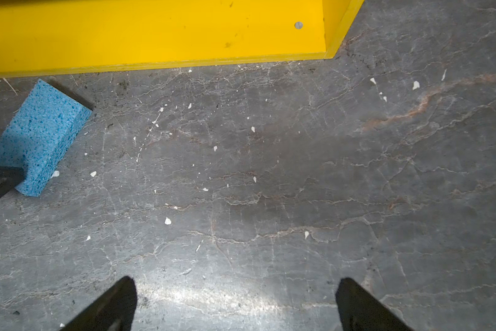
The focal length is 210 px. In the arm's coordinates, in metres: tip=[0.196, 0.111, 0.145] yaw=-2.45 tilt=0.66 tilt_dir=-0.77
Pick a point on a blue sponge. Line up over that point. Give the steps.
Blue sponge: at (38, 137)
Spot straight below the gripper: (251, 243)
Offset right in the picture ~ -0.260 m
Offset up in the picture ~ 0.113 m
Picture right, in the arm's axes = (cos(yaw), sin(yaw)) = (cos(-2.45), sin(-2.45)) = (-0.770, -0.638)
Picture up, in the arm's axes = (-sin(yaw), cos(yaw)) = (0.638, -0.770)
Move = offset right * picture right + offset up * picture up = -0.260 * (-0.770, -0.638) + 0.113 * (0.638, -0.770) = (0.272, 0.079) m
Goal = tip + move = (0.196, 0.111) + (0.272, 0.079) = (0.468, 0.190) m
Length of the move = sqrt(0.272**2 + 0.079**2) = 0.283 m
Already lined up (within 0.02 m)? 0.283 >= 0.02, so no
